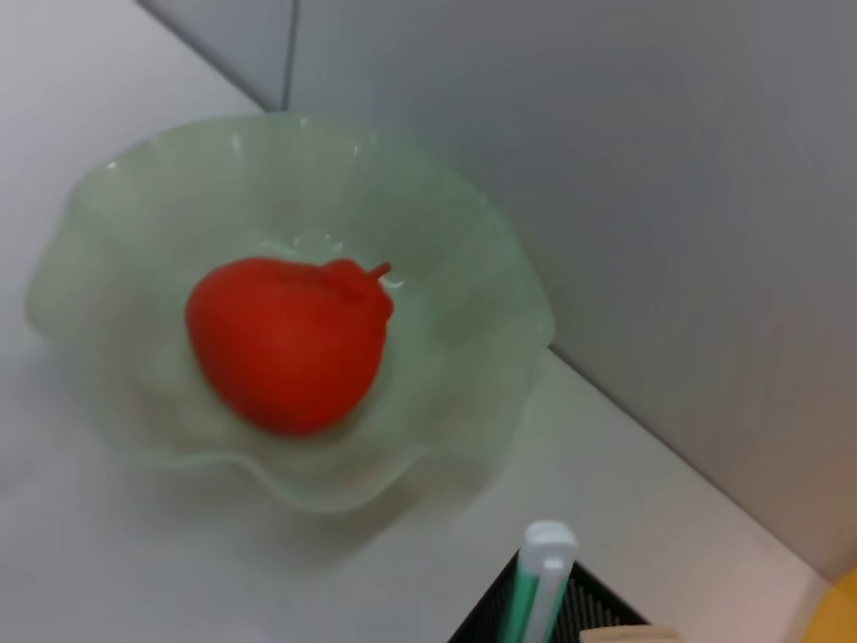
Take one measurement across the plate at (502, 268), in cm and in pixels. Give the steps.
Actual size ≈ 21.3 cm
Edge pixels: (54, 234), (535, 380)
Size in pixels = √((535 − 54)² + (380 − 234)²) = 503 px
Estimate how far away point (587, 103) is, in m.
0.354
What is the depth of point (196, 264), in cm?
40.2
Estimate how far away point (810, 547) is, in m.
0.384
